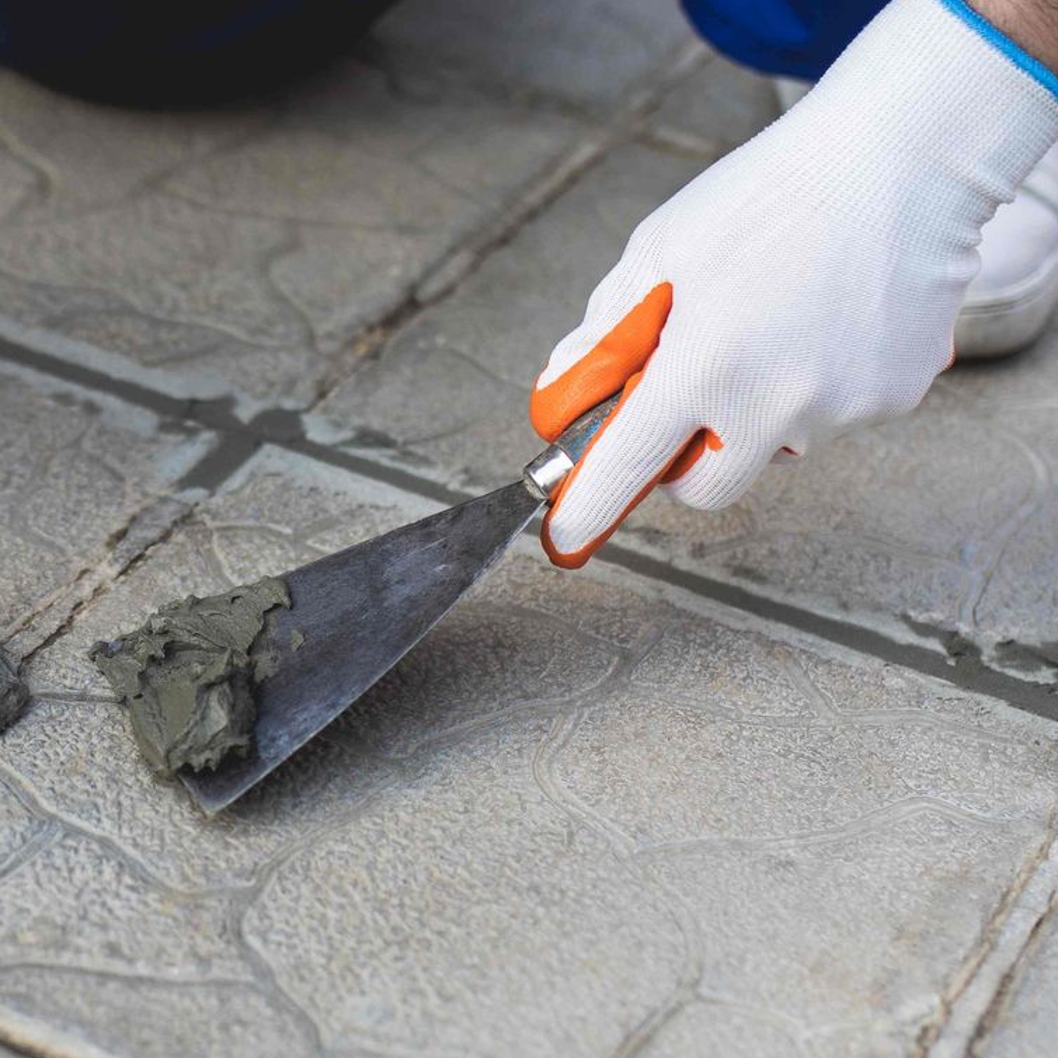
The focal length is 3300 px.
Work out how far pixel column 839, row 305 is from the camera's viewpoint. Reply in plain English. -> About 865mm.
Estimate the camera's range to the white sneaker at pixel column 1020, row 265. Reply in plain English. -> The camera is 1012mm from the white sneaker at pixel column 1020, row 265.
Estimate the real-world distance between the white sneaker at pixel column 1020, row 265 and the white knit glove at pixel column 803, row 268. Reply in plain English. -> Around 179mm, point to point.
Depth-wise, which is further back, pixel column 456, row 331 or the white knit glove at pixel column 803, row 268? Reply in plain English. -> I'd go with pixel column 456, row 331.
Please tell me the depth of pixel column 232, row 373 as seen from the camera. Reply in plain English. -> Depth: 1017mm.
